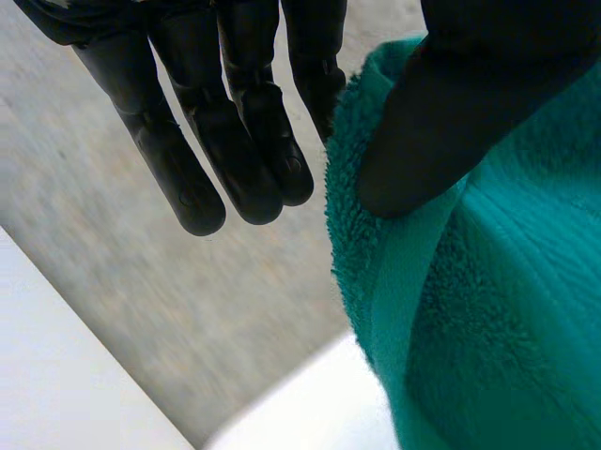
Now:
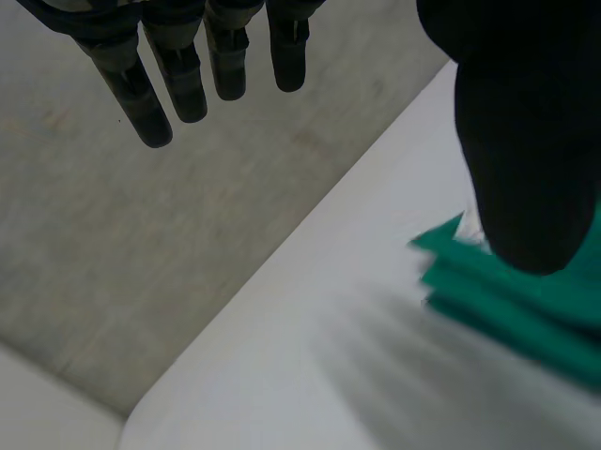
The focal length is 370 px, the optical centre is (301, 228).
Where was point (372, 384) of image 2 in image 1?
out of view
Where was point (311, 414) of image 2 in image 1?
out of view
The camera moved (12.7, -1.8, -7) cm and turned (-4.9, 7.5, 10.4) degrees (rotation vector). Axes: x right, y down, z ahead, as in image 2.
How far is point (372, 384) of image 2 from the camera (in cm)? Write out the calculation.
Same point in image 1: out of view, so can't triangulate
Estimated depth ≈ 27.9 cm
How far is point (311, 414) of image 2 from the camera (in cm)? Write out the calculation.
Same point in image 1: out of view, so can't triangulate
Estimated depth ≈ 30.3 cm
